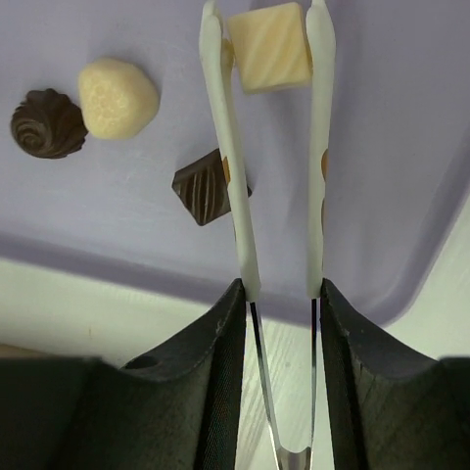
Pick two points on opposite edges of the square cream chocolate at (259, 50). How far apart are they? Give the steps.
Actual size ≈ 2.4 cm
Endpoints: (234, 56), (307, 41)
Apparent size = sqrt((307 - 234)^2 + (56 - 41)^2) = 75 px
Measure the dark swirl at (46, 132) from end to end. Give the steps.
Actual size ≈ 2.9 cm
Endpoints: (35, 156), (65, 95)
Apparent size = sqrt((65 - 35)^2 + (156 - 95)^2) = 68 px
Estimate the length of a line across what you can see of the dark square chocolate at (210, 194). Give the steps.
Actual size ≈ 2.6 cm
Endpoints: (192, 163), (222, 215)
Apparent size = sqrt((222 - 192)^2 + (215 - 163)^2) = 60 px
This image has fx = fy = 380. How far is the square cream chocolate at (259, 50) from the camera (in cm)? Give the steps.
Depth = focal length * actual size / apparent size = 380 * 2.4 / 75 = 12.2 cm
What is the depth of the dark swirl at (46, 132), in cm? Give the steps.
Depth = focal length * actual size / apparent size = 380 * 2.9 / 68 = 16.2 cm
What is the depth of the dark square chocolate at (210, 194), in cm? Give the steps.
Depth = focal length * actual size / apparent size = 380 * 2.6 / 60 = 16.5 cm
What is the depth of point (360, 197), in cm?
18.1
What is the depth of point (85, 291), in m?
0.213
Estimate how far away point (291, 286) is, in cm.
20.5
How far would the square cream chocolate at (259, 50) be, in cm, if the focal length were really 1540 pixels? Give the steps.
Depth = focal length * actual size / apparent size = 1540 * 2.4 / 75 = 49.3 cm
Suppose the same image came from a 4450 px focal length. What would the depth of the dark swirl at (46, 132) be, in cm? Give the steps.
Depth = focal length * actual size / apparent size = 4450 * 2.9 / 68 = 189.8 cm
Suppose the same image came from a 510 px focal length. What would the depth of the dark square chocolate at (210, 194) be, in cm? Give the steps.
Depth = focal length * actual size / apparent size = 510 * 2.6 / 60 = 22.1 cm
